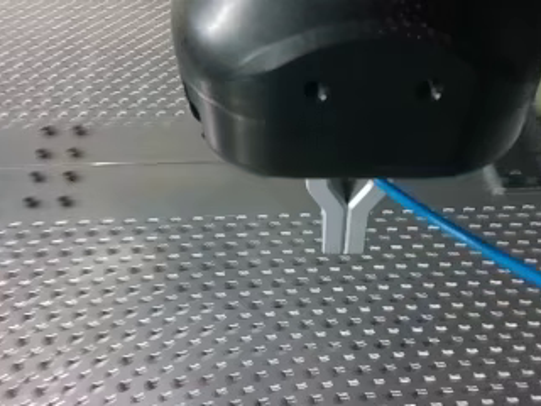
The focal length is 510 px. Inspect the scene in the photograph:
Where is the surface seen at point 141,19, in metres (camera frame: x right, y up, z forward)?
(-0.160, 0.228, 0.661)

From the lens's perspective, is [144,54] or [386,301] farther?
[144,54]

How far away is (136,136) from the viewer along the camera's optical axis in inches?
21.31

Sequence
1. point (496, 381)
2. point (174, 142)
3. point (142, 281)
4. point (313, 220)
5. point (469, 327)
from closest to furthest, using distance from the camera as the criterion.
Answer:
point (496, 381)
point (469, 327)
point (142, 281)
point (313, 220)
point (174, 142)

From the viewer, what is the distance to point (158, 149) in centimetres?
53.1

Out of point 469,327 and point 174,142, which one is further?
point 174,142

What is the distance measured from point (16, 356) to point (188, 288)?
0.447 ft

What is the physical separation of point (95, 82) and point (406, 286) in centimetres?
40.3

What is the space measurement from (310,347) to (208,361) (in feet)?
0.26

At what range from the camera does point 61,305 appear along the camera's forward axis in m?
0.43

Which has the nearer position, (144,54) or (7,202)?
(7,202)

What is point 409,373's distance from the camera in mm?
392

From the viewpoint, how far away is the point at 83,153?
1.728ft

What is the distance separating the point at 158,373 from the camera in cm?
39.4

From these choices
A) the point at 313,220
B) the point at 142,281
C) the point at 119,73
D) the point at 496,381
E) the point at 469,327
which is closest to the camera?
the point at 496,381

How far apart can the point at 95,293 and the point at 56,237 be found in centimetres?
7.0

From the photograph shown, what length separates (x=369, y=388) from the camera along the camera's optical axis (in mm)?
385

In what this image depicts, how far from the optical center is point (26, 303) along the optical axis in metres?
0.43

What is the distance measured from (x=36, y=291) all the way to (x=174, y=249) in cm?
11.5

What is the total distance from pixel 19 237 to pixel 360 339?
1.020ft

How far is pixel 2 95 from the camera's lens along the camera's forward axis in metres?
0.57

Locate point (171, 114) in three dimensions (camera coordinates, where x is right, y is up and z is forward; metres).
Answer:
(-0.105, 0.095, 0.562)

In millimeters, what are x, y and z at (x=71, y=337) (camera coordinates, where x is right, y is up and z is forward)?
(-155, -105, 411)
